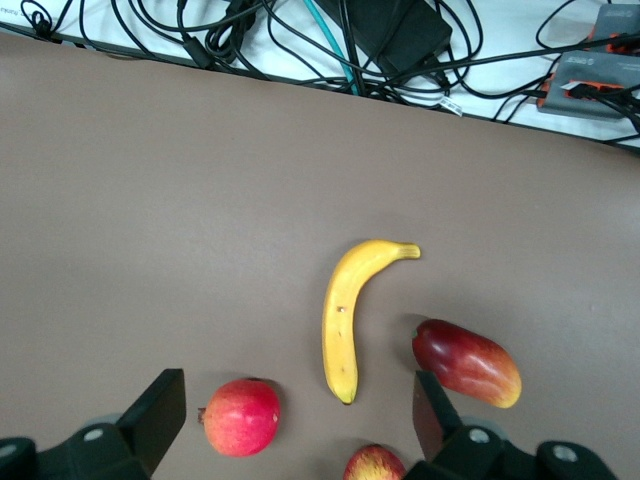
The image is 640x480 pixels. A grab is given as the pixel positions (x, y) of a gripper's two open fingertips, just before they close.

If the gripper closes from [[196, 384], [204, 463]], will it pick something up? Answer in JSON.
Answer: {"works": false, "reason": "slips"}

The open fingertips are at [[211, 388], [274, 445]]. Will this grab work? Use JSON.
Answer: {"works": true}

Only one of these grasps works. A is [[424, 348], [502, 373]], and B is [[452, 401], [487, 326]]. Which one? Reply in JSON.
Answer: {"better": "B", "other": "too_narrow"}

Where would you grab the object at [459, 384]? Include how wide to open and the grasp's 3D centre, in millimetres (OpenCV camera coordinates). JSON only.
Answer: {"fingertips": [[448, 398], [477, 323]], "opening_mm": 85, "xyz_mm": [151, 125, 415]}

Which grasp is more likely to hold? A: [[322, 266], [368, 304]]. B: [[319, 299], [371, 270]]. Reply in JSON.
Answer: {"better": "A", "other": "finger_hits_object"}

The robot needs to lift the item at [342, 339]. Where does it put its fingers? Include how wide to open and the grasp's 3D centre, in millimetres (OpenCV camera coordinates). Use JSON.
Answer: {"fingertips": [[317, 293], [365, 316]], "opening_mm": 60, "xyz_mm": [21, 70, 447]}

